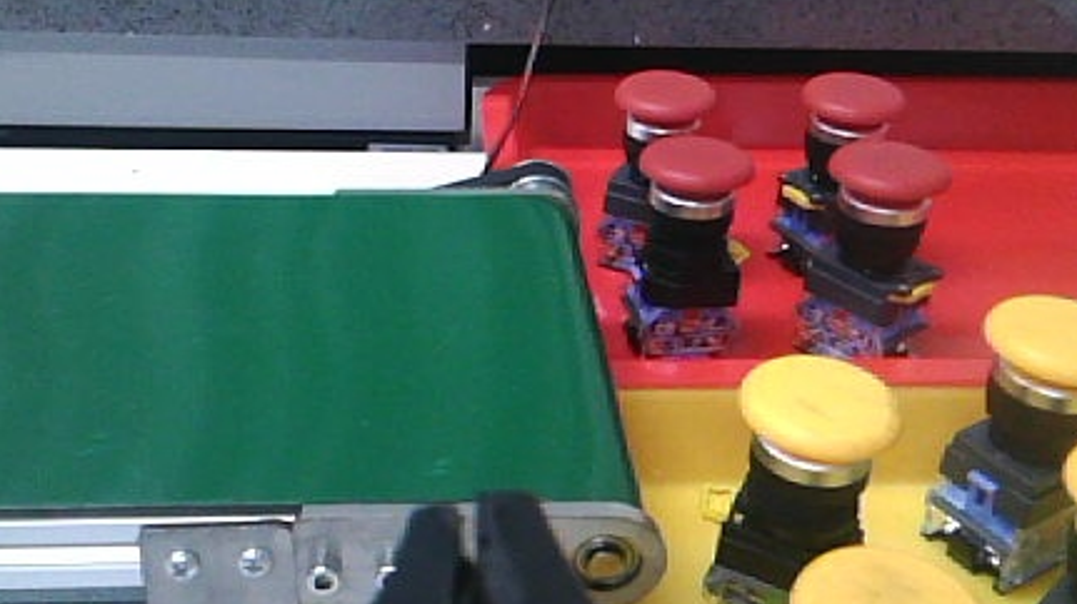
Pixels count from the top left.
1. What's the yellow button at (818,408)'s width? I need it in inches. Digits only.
1.4
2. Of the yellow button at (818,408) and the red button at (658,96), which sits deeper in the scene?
red button
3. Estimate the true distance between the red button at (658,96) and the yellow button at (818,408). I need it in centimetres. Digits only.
19.1
